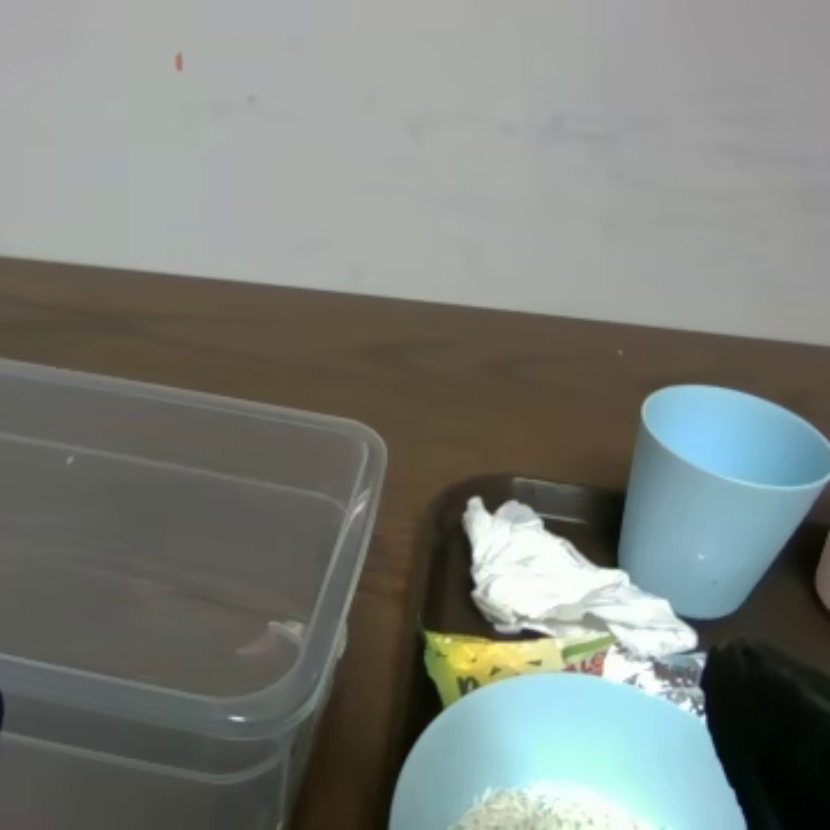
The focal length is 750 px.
[request] Suppose the left side of the image were blacked out. Would the part of the blue plate located at [547, 727] be hidden? Format: JSON
[reply] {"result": "no"}
[request] As the camera sees it, are both 'the gripper isn't right of the blue cup located at [732, 483]' and 'the blue cup located at [732, 483] isn't left of the gripper' true? Format: JSON
[reply] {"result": "yes"}
